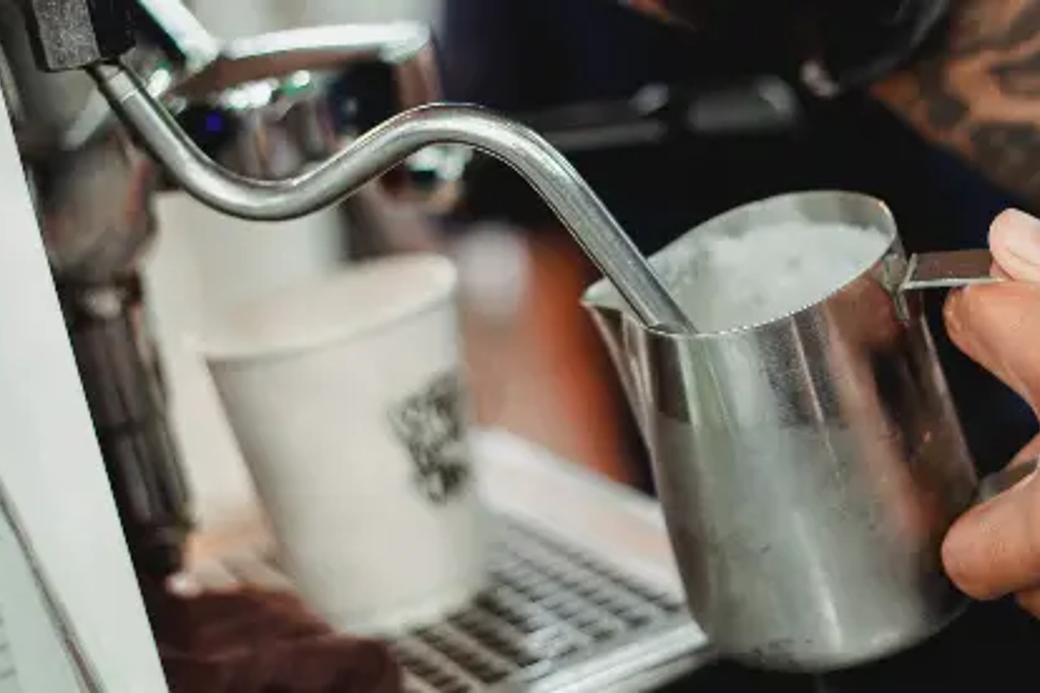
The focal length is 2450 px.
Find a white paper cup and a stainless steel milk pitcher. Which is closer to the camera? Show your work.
White paper cup: pixel (360, 440), depth ≈ 63.1 cm
Stainless steel milk pitcher: pixel (805, 450), depth ≈ 50.5 cm
Compare the depths: 50.5 < 63.1
Answer: stainless steel milk pitcher
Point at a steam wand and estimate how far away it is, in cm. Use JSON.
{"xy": [383, 159], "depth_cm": 49.2}
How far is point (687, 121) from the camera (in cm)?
80.5
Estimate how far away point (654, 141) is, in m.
0.814
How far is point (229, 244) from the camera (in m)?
0.826
